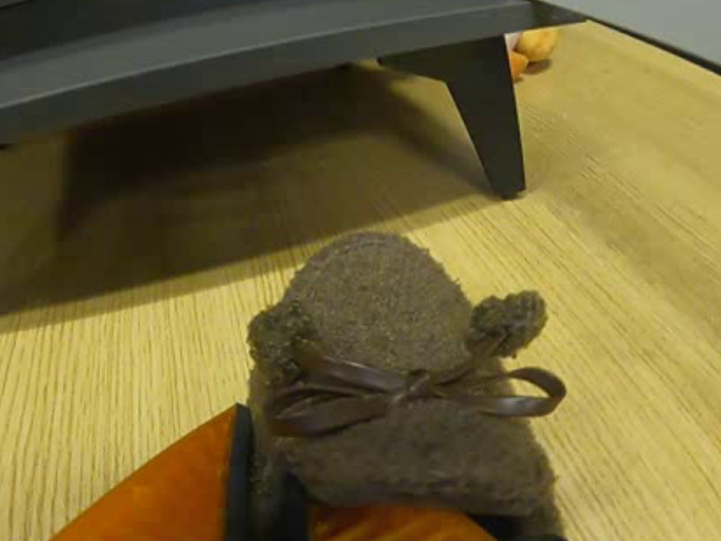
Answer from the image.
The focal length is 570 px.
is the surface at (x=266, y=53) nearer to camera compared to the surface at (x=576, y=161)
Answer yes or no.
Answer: yes
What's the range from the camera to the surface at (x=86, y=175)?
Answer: 327 millimetres
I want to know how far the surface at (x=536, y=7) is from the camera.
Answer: 210 millimetres
